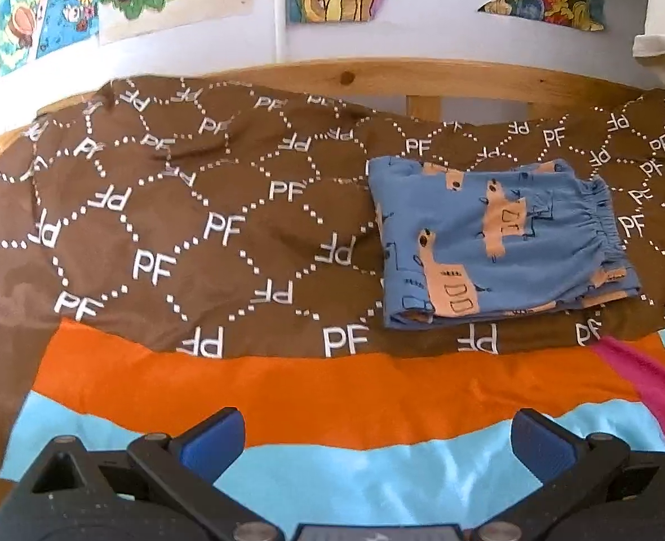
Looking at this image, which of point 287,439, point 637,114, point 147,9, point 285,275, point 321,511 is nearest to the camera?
point 321,511

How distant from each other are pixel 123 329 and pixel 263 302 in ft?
0.345

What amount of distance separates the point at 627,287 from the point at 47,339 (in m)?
0.423

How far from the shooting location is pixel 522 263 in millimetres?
292

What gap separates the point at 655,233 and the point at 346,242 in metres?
0.303

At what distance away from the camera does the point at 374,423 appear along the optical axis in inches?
9.02

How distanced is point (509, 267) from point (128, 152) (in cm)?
33.6

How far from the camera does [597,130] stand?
1.470ft

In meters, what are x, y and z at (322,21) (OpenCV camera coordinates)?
(-0.024, -0.365, 0.538)

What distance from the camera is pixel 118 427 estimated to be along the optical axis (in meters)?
0.199

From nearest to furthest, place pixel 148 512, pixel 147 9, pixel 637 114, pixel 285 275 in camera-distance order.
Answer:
1. pixel 148 512
2. pixel 285 275
3. pixel 637 114
4. pixel 147 9

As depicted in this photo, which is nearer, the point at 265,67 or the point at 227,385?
the point at 227,385

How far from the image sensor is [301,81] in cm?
51.8

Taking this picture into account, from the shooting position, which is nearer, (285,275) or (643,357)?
(643,357)

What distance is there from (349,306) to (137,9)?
1.909ft

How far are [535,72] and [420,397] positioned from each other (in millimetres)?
507

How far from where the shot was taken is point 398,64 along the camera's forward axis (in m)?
0.512

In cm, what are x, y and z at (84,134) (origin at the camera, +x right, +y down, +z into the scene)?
(-23.5, -13.1, 32.9)

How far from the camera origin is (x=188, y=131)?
402 millimetres

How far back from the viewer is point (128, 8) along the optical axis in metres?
0.507

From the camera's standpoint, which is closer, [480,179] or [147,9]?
[480,179]

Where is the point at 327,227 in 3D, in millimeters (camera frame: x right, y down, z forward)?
(-5, -36, 352)

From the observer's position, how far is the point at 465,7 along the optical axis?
52.3cm
